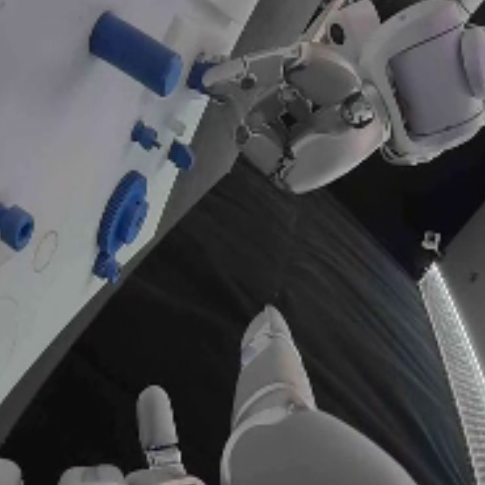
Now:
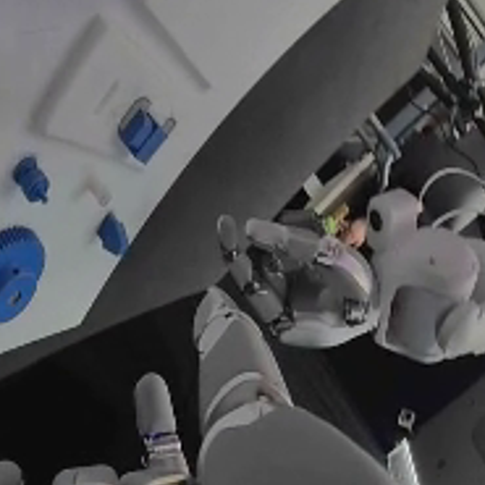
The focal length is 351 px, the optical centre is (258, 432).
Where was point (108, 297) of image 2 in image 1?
[174, 201]
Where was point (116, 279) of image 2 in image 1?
[177, 185]
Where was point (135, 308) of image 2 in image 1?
[188, 203]
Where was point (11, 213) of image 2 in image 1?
[128, 163]
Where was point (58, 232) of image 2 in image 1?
[149, 165]
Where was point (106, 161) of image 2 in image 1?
[178, 103]
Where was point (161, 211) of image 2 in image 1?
[200, 122]
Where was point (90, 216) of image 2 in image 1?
[165, 146]
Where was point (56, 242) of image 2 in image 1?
[146, 174]
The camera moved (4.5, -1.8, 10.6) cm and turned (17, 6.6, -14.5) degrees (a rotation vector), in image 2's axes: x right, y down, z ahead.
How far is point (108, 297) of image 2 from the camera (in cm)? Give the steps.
Match in image 1: (174, 201)
Lens distortion: too large to triangulate
Depth: about 36.8 cm
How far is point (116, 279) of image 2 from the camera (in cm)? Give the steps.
Match in image 1: (177, 185)
Lens distortion: too large to triangulate
Depth: about 35.0 cm
